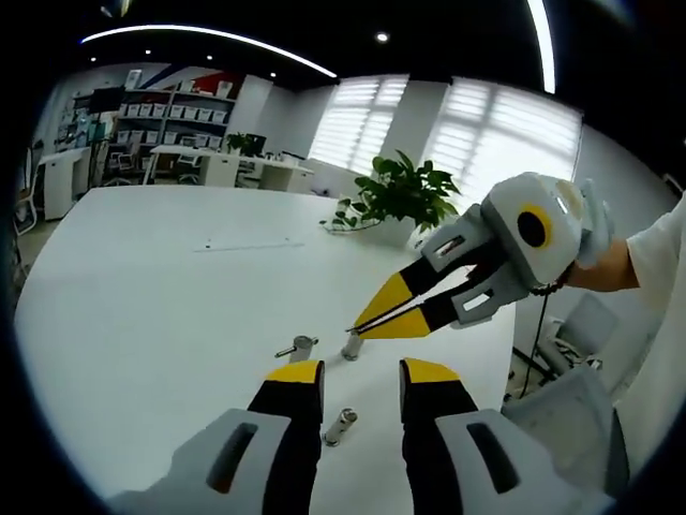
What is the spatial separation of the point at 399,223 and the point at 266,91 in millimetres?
5241

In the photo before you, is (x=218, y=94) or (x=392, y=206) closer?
(x=392, y=206)

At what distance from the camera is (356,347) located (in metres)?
0.281

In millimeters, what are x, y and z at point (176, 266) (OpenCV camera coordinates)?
(-320, 8, 303)

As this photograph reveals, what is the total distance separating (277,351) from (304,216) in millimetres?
643

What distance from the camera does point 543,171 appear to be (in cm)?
161.7

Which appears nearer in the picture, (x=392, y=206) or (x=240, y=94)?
(x=392, y=206)

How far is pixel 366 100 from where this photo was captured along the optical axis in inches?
119.43

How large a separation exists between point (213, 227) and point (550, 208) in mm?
613

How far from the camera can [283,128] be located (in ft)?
14.721

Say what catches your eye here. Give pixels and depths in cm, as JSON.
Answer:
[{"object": "pins", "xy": [353, 346], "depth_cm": 28.1}]

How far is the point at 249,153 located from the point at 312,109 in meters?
1.927

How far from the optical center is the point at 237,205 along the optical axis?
68.9 centimetres

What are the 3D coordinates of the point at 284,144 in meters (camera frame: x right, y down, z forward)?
(-1.662, -2.630, 4.405)

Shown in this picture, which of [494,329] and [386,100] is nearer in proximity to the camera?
[494,329]

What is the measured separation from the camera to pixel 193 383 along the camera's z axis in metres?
0.162

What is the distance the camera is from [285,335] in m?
0.286

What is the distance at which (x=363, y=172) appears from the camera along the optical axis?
10.309 ft
